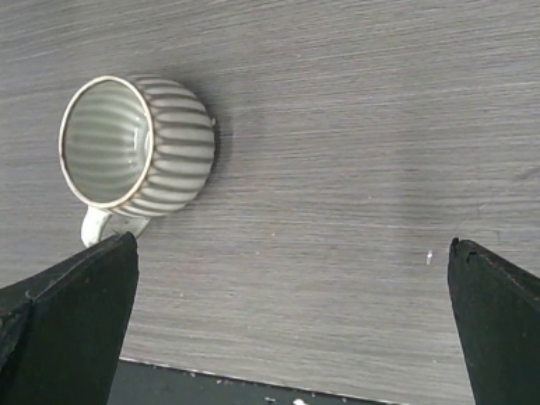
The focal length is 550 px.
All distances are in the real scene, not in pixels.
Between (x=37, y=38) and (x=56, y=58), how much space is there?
3.2cm

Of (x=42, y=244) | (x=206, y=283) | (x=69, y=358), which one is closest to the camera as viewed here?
(x=69, y=358)

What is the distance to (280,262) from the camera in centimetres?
38.6

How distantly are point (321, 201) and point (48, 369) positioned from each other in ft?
0.924

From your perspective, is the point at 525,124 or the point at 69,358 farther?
the point at 525,124

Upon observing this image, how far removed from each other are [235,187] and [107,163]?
97mm

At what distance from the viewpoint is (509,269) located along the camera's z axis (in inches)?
4.50

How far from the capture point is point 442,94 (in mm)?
333

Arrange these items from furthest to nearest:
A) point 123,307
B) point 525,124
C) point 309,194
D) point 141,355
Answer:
point 141,355 → point 309,194 → point 525,124 → point 123,307

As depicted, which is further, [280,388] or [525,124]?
[280,388]

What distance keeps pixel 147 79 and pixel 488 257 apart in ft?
0.949

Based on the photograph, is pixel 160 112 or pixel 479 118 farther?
pixel 160 112

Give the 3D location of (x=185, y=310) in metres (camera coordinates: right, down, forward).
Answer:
(-0.064, 0.082, 0.424)

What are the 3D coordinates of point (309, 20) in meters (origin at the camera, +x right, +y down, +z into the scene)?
(0.028, -0.126, 0.373)

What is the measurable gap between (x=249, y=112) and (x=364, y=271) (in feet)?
0.455

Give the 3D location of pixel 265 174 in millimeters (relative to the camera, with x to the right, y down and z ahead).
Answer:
(-3, -20, 390)

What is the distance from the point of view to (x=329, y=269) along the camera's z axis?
1.211 feet

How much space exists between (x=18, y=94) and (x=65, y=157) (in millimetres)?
167

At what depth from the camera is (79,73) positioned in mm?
472

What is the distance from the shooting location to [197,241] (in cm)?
41.8

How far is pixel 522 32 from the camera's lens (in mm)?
311

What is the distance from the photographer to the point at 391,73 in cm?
34.8

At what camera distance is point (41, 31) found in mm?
492
